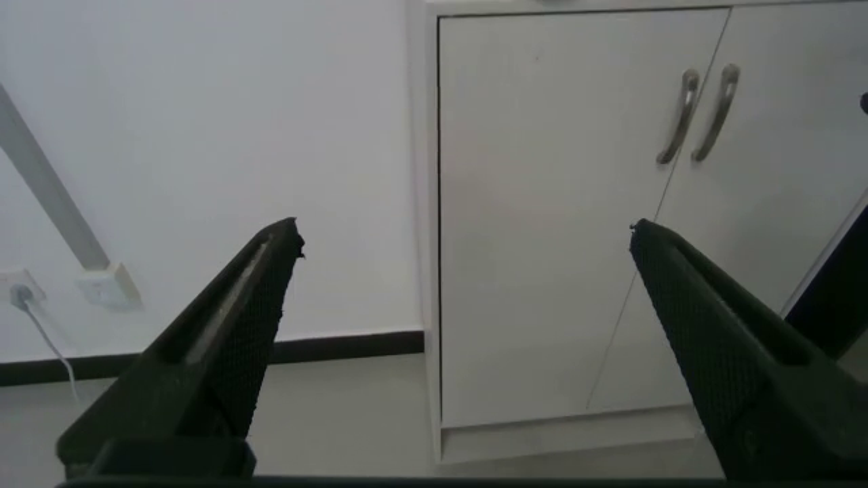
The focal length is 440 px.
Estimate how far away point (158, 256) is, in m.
0.86
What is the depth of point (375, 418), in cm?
98.8
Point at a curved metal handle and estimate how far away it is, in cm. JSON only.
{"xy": [692, 76], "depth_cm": 44.0}
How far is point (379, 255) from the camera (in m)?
0.92
